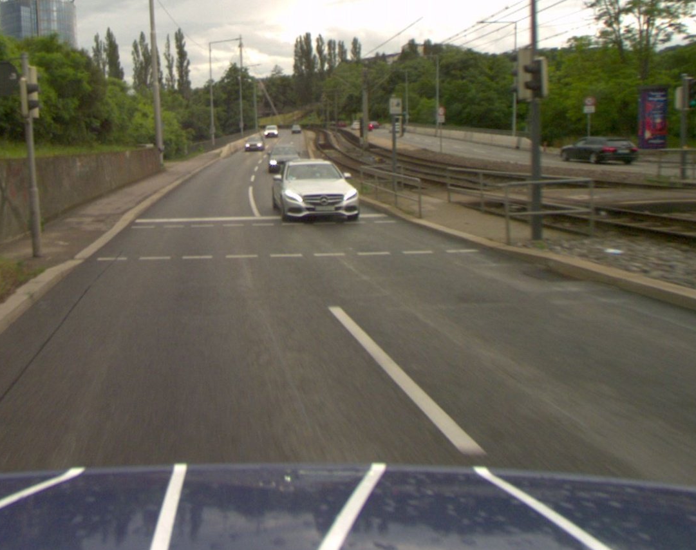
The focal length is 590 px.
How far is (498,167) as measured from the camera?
31989 millimetres

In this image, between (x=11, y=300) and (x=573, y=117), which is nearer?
(x=11, y=300)

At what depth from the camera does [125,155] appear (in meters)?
22.9

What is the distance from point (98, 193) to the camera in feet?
59.2

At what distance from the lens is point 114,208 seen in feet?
53.7

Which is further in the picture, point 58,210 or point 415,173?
point 415,173

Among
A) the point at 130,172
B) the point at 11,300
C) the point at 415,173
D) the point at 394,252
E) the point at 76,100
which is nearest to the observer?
the point at 11,300

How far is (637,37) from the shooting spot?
4367cm

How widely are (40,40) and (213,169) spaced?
677 inches

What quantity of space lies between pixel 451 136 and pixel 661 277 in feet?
210

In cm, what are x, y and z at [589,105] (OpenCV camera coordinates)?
(1537, -1166, 4421)

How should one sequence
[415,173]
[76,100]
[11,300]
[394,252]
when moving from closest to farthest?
[11,300] → [394,252] → [76,100] → [415,173]

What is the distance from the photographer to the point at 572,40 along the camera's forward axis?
4596 centimetres

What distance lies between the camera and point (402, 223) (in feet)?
48.7

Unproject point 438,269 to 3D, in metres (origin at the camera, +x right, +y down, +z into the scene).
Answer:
(1.21, -0.13, 9.81)

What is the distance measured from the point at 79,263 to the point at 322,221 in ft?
24.4

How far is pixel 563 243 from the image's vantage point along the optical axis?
11.8 meters

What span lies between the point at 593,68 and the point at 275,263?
4550 centimetres

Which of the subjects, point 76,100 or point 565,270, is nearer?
point 565,270

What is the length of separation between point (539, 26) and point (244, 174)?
24.4m

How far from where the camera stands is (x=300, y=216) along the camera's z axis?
1503 cm

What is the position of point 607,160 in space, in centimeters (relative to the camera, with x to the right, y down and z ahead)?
(1225, -605, 3366)

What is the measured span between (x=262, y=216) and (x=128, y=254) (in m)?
6.69
